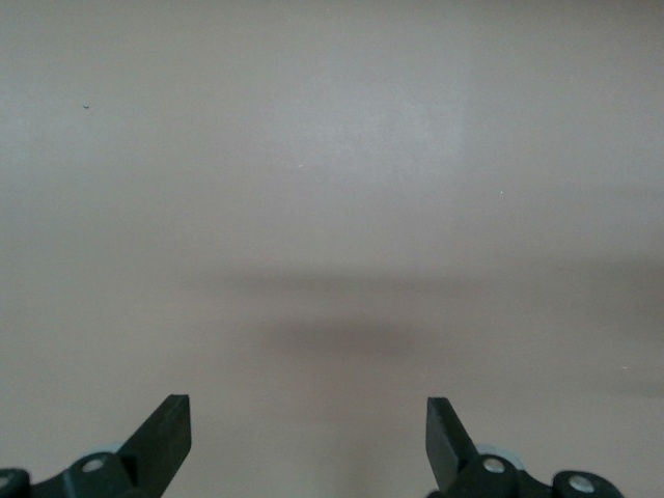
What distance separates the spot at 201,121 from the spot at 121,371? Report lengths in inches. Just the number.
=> 15.4
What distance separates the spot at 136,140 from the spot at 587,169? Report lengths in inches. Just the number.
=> 23.9
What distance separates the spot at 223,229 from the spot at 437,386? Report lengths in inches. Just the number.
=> 14.9
